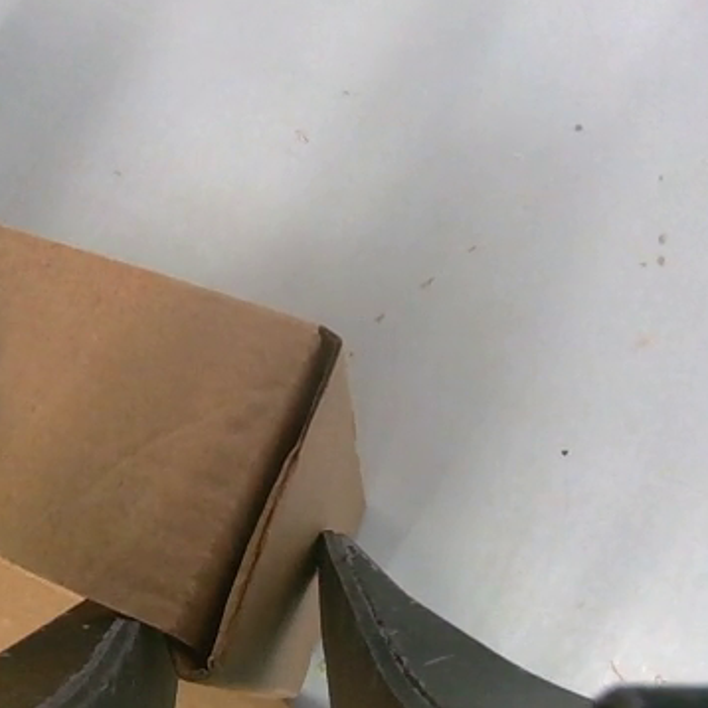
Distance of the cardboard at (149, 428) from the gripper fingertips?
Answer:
0.043 m
